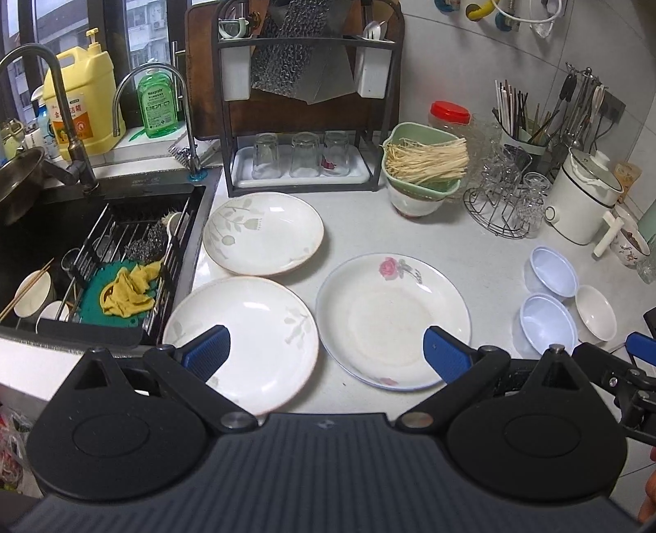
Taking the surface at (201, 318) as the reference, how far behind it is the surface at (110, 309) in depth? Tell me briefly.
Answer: Roughly 7.1 cm farther from the camera.
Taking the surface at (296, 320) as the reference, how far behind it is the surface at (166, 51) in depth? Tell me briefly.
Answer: Roughly 19.9 cm farther from the camera.
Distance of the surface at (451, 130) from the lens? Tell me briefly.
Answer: The depth is 55.5 cm.
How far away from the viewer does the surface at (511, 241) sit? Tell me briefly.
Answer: 53.1 cm or so.
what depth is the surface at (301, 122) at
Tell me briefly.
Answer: I'd estimate 55.0 cm.
